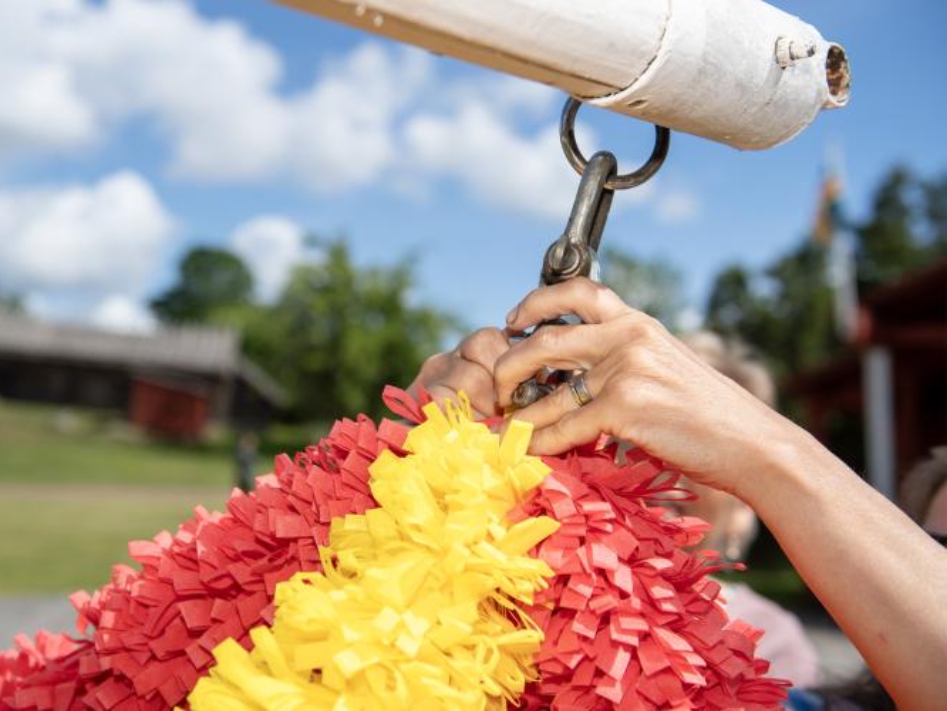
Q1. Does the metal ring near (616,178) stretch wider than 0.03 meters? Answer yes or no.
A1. Yes.

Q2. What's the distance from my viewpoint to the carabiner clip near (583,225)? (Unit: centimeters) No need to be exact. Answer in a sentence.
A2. Measured from the camera, the carabiner clip near (583,225) is 62 centimeters away.

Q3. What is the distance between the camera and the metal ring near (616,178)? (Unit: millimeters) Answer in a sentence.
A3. The metal ring near (616,178) has a depth from the camera of 617 millimeters.

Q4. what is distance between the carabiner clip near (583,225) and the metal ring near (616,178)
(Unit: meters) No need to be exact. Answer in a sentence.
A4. The vector from the carabiner clip near (583,225) to the metal ring near (616,178) has a length of 0.02 meters.

